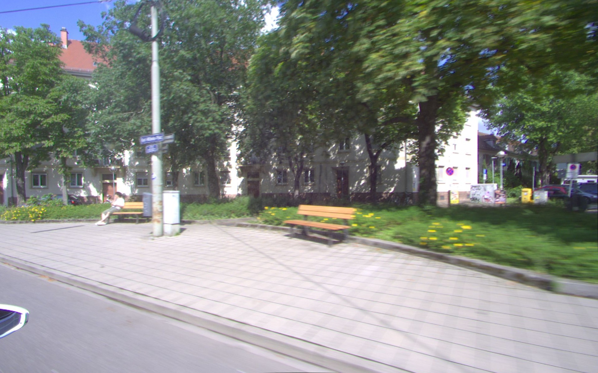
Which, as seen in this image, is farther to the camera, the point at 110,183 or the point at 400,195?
the point at 110,183

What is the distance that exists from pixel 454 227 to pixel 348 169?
81.5 ft

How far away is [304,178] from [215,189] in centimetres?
1498

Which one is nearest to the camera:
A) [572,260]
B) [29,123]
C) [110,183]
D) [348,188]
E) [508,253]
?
[572,260]

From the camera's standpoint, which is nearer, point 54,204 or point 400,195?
point 54,204

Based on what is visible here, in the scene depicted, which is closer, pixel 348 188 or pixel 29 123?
pixel 29 123

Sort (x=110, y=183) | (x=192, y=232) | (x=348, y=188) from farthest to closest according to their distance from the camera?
(x=110, y=183) → (x=348, y=188) → (x=192, y=232)

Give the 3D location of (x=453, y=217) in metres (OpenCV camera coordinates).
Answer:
(3.54, 0.55, 7.01)

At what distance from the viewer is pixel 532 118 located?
109 ft

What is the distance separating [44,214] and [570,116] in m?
46.4

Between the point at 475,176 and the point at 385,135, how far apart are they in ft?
49.8

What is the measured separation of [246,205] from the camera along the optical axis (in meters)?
13.7

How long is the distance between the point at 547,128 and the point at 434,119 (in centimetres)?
3231

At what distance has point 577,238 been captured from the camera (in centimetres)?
486

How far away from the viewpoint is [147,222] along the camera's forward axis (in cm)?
1264

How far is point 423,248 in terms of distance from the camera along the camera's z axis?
6035mm

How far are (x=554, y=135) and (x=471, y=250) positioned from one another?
37678 mm

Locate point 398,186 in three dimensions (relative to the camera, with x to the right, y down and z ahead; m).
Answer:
(8.85, -0.48, 27.42)

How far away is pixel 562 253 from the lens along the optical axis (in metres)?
4.20

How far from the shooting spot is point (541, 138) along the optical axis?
113ft

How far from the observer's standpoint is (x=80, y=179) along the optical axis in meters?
32.3

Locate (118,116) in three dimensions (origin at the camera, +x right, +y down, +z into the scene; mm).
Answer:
(-7648, -3072, 12912)

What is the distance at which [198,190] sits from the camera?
33.7 metres
